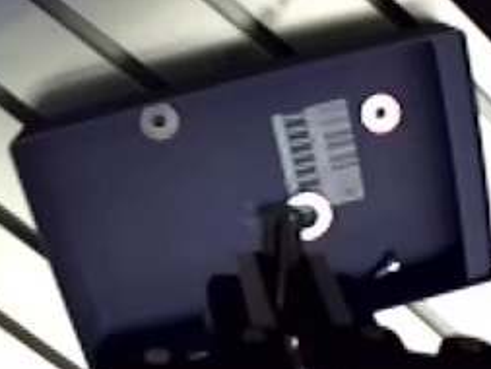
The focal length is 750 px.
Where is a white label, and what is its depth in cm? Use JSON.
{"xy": [313, 133], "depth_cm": 34.2}
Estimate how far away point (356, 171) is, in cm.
34.8
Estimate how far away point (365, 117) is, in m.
0.336
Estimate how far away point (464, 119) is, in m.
0.313
